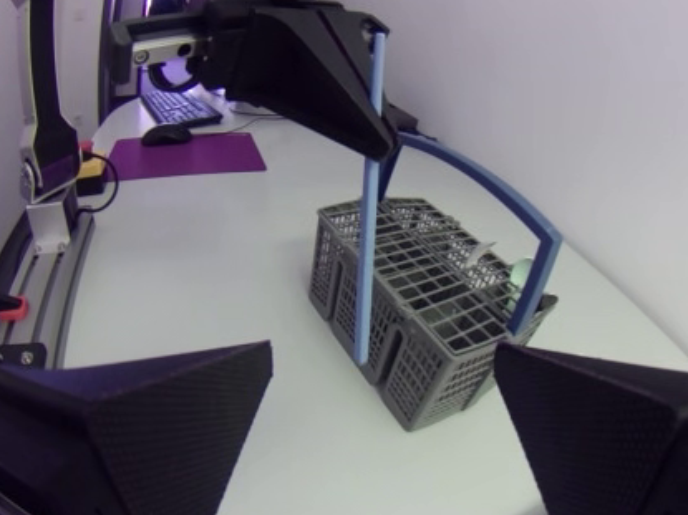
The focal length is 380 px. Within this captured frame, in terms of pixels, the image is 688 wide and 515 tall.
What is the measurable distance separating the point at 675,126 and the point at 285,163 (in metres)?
0.785

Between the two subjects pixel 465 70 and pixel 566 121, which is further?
pixel 465 70

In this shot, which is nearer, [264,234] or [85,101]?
[264,234]

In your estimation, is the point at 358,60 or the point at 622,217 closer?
the point at 358,60

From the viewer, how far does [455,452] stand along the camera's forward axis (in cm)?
30.5

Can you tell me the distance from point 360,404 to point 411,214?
21.3cm

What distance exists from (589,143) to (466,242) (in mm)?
495

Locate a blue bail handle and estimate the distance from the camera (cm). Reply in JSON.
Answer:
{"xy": [511, 207], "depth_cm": 25.7}

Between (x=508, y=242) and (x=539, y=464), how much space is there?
2.132ft

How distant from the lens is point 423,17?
107.2cm

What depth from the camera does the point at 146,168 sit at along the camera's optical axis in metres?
0.676

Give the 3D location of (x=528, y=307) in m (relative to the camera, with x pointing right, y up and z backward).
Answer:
(0.136, -0.038, -0.256)

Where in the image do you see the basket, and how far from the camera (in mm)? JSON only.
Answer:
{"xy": [428, 315], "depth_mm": 288}

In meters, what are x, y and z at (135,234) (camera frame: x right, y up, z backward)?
(-0.311, 0.033, -0.498)

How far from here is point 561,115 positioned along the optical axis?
0.683 m

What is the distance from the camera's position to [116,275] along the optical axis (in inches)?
16.64

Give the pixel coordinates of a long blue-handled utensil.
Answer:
(370, 207)

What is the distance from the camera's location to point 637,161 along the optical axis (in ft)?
1.749

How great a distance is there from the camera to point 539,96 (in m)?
0.728

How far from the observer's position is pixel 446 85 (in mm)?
1025
